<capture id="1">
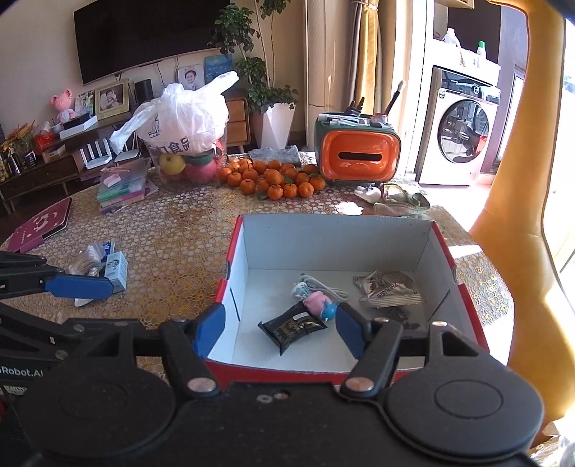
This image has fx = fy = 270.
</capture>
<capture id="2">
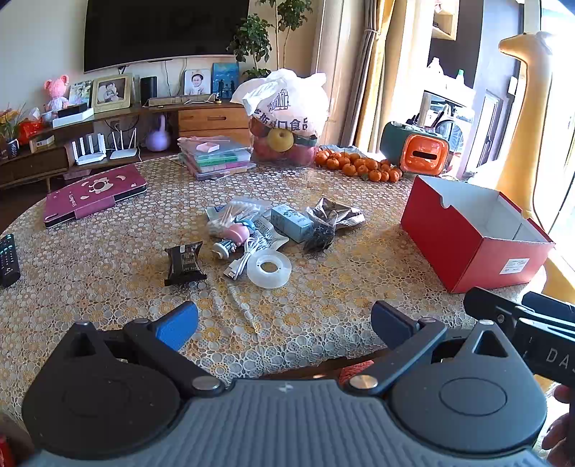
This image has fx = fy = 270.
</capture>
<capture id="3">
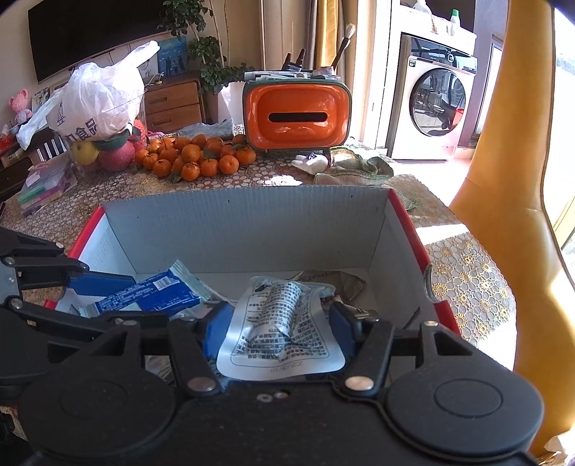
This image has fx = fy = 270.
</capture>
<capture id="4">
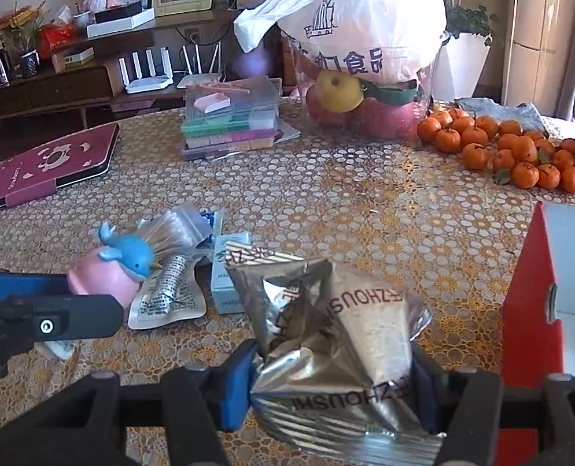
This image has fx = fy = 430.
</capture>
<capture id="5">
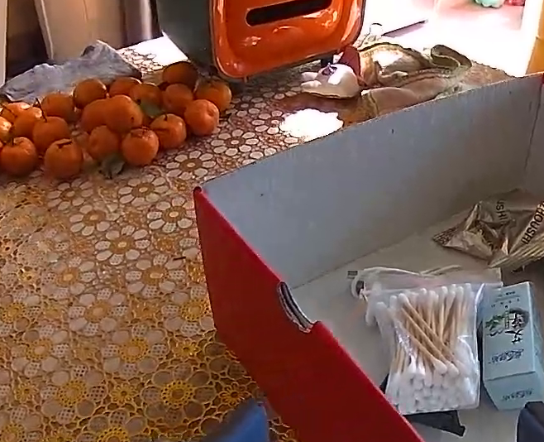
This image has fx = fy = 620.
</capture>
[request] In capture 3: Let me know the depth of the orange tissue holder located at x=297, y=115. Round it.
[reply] 0.4 m
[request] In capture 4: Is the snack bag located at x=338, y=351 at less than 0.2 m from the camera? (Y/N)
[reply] Y
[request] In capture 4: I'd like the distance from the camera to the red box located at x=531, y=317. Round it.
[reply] 0.2 m
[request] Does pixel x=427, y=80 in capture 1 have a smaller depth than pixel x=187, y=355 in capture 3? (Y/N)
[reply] N
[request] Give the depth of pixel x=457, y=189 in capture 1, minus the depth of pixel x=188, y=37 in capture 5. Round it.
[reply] 1.0 m
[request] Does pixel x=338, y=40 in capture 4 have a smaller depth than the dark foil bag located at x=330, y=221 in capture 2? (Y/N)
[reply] N
